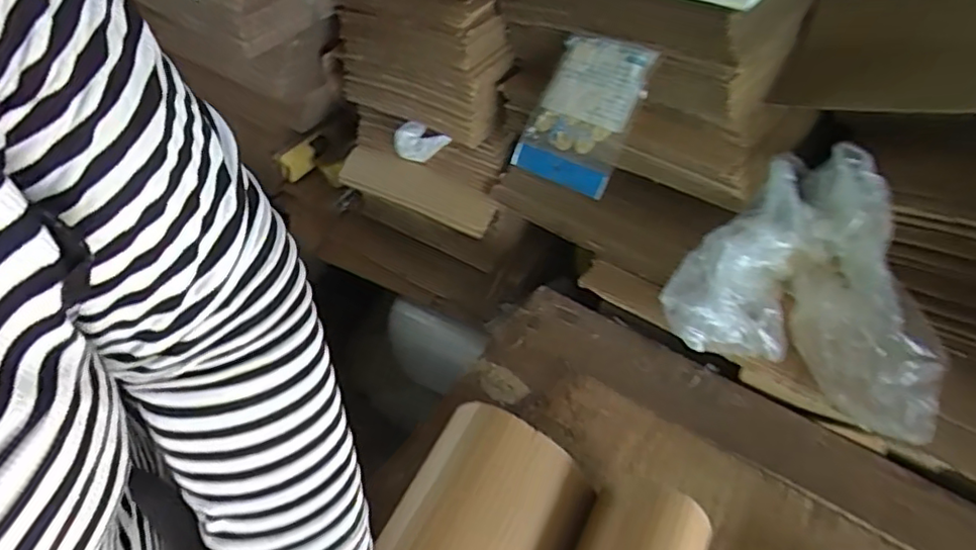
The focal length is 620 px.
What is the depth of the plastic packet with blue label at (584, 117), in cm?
77.8
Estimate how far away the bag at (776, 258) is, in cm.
62.6
